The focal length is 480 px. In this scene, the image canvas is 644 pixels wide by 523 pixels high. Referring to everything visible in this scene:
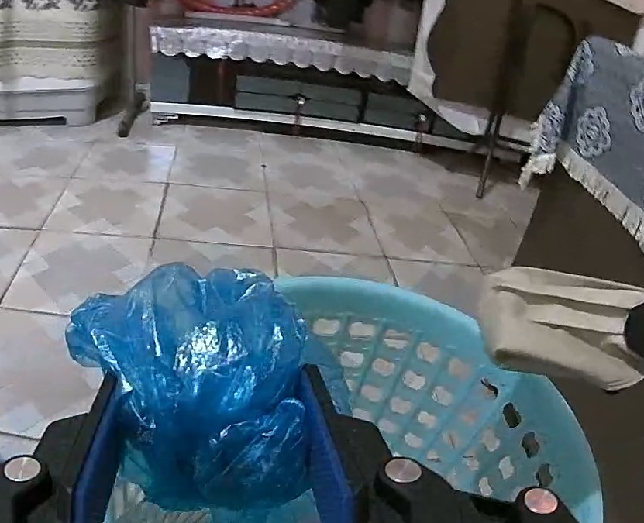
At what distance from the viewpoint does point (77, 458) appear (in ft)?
0.234

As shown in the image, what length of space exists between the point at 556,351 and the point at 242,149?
1651 millimetres

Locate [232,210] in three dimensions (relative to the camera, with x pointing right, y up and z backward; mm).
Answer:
(-251, 145, -1327)

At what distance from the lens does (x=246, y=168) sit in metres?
1.572

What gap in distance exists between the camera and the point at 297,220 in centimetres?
135.0

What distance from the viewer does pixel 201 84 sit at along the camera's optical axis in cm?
173.9

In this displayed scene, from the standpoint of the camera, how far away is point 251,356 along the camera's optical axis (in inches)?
4.08

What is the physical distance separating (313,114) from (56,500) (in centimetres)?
191.8

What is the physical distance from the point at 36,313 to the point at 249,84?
1.263m

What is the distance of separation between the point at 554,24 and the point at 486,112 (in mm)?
481

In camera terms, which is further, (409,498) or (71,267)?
(71,267)

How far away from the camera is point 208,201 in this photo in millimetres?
1339

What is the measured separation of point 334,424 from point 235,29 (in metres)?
1.847

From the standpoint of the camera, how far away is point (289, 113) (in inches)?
72.92

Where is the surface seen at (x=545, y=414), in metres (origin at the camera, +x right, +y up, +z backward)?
(0.135, -0.086, -0.248)

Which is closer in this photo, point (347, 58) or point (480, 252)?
point (480, 252)

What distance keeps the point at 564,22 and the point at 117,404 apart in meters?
2.028

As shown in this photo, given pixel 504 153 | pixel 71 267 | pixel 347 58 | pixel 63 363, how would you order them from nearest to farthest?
pixel 63 363 → pixel 71 267 → pixel 347 58 → pixel 504 153

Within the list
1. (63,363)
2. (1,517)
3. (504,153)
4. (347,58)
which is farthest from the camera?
(504,153)

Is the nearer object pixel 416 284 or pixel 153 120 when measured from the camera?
pixel 416 284

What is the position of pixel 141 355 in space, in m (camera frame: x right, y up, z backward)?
(-0.039, -0.021, -0.098)

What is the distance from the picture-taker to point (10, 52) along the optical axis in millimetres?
1387

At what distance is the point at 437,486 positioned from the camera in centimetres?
7.4
